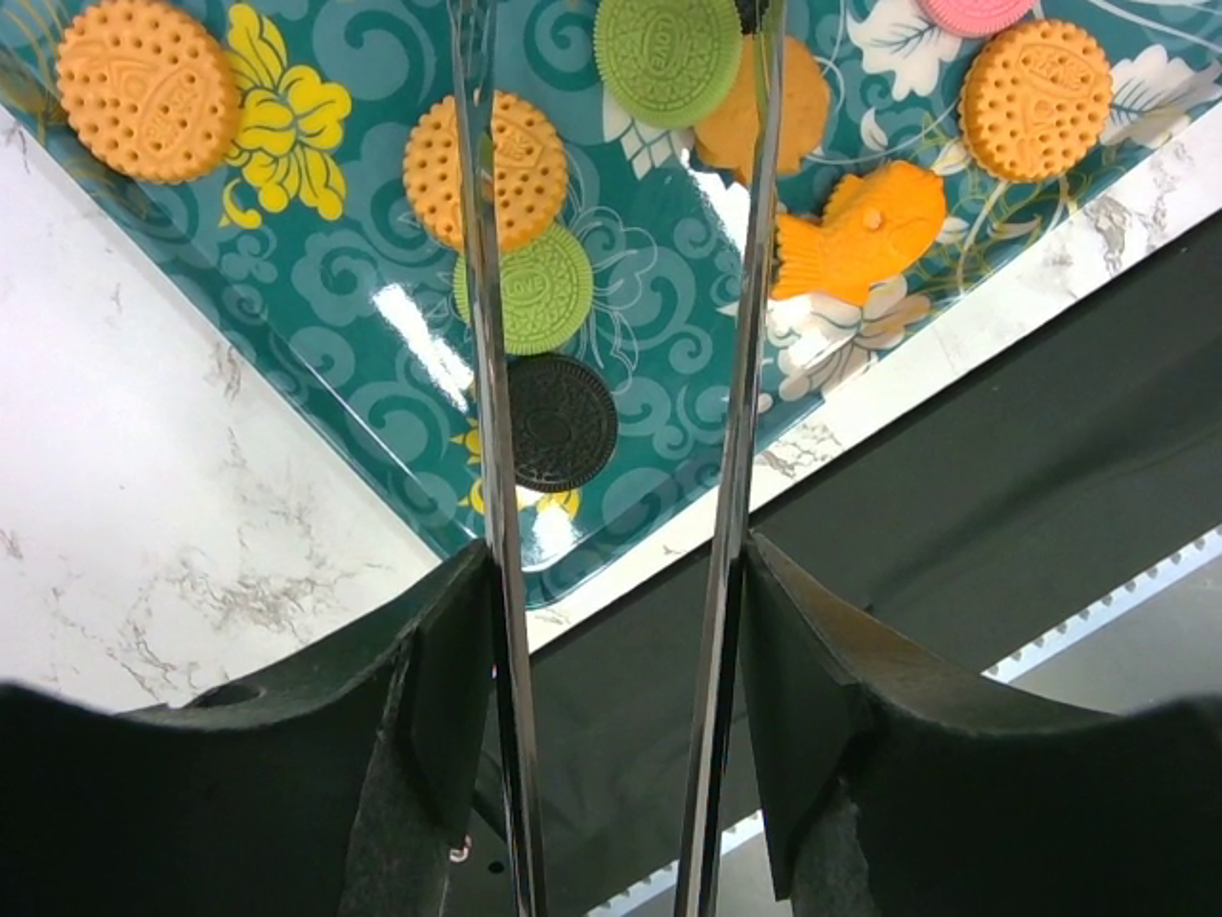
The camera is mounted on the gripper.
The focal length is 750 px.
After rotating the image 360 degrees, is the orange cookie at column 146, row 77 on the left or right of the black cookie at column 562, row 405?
left

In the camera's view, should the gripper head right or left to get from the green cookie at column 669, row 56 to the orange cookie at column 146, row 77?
left

